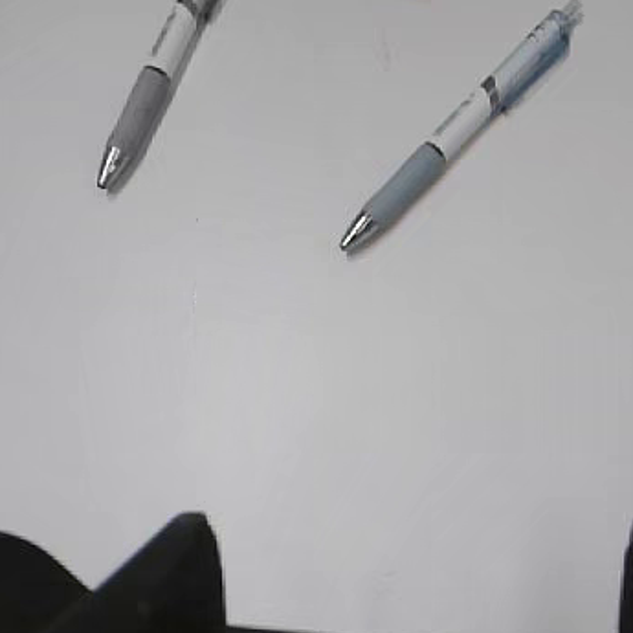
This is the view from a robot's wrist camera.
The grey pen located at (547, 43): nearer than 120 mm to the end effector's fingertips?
nope

